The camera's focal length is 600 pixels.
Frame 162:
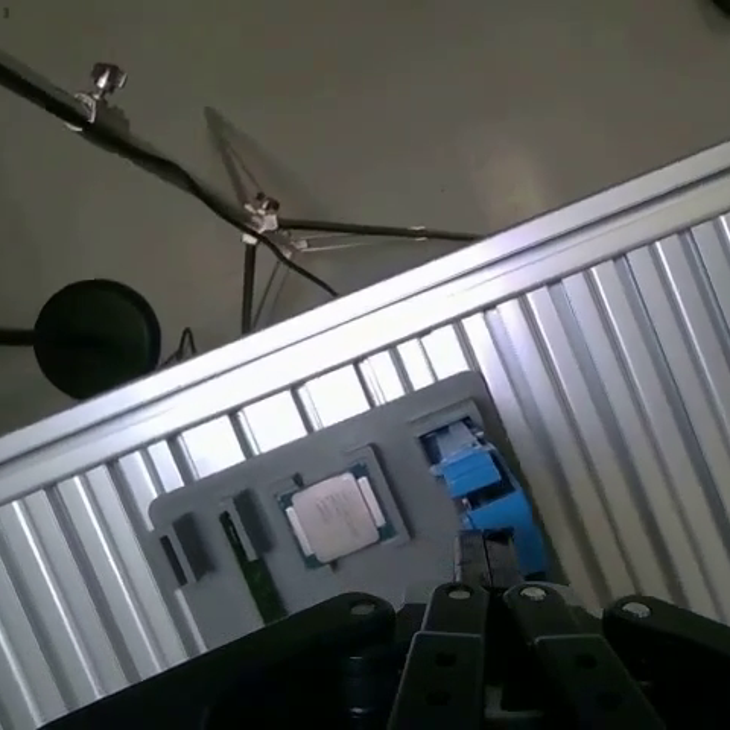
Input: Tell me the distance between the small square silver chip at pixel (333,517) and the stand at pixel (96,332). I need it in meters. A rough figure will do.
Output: approximately 1.05 m
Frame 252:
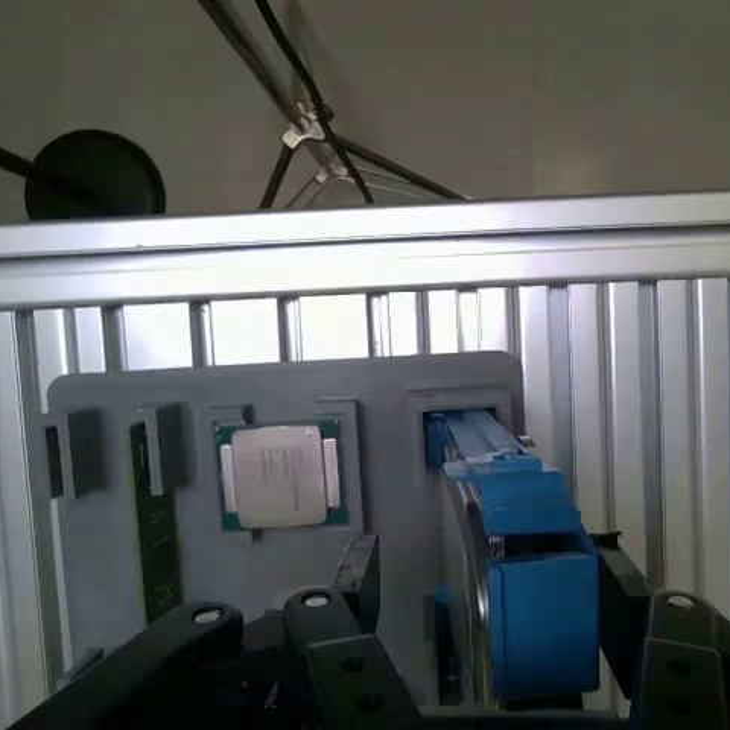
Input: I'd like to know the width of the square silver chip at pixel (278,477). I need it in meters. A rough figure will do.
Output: approximately 0.04 m
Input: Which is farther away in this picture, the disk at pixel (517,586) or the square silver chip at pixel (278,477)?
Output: the square silver chip
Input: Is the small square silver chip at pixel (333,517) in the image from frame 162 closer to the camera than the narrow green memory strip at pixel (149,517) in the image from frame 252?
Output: nope
